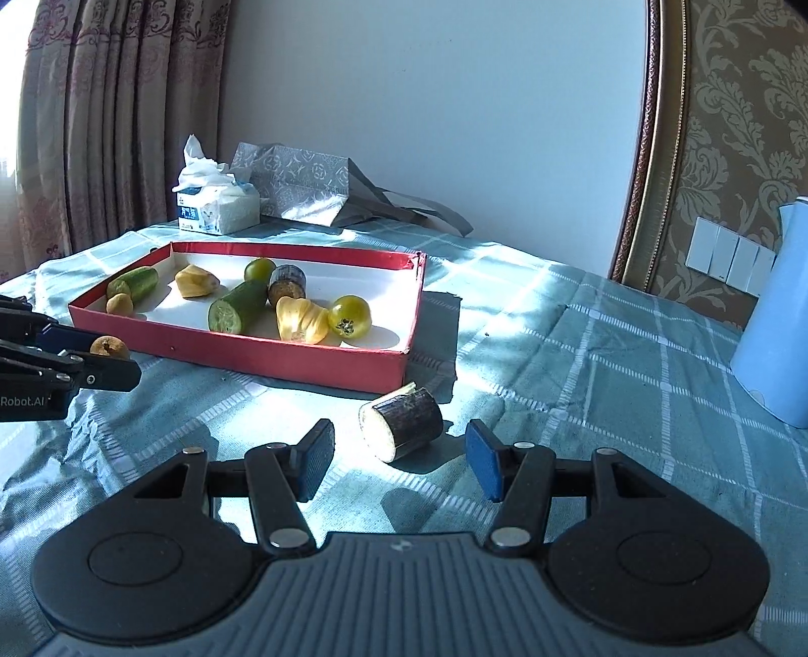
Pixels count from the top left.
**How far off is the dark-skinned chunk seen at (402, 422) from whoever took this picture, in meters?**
0.187 meters

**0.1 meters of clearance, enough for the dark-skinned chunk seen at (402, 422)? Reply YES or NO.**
YES

